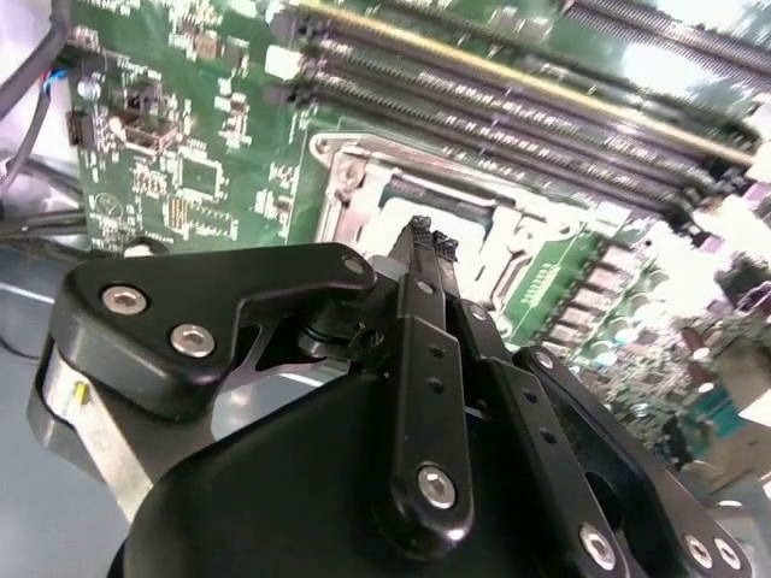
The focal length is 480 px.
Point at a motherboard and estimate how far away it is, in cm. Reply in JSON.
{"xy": [566, 135], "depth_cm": 15.6}
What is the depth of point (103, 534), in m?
0.169
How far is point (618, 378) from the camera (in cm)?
22.0
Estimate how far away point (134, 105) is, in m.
0.167
